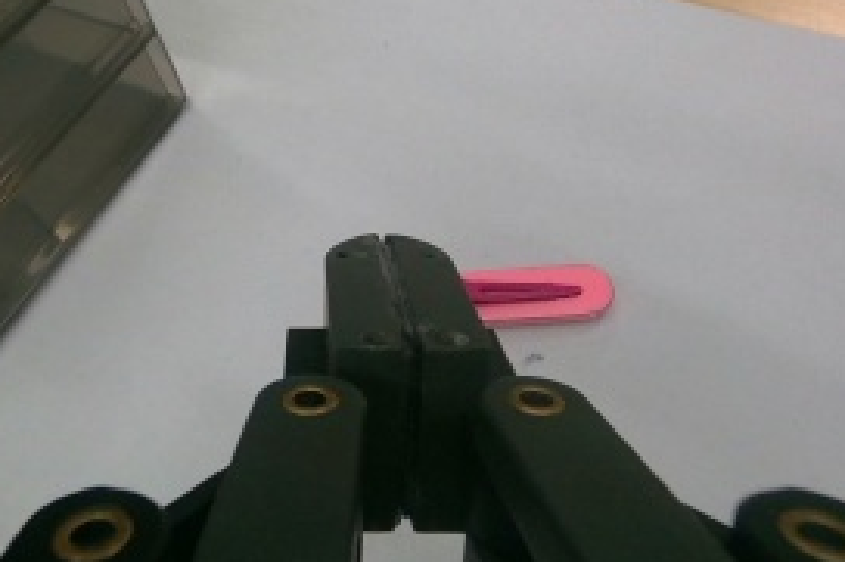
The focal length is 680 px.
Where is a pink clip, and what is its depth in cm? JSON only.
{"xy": [542, 293], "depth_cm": 18.0}
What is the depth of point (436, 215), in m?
0.20
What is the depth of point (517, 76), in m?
0.23
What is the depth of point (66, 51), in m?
0.19
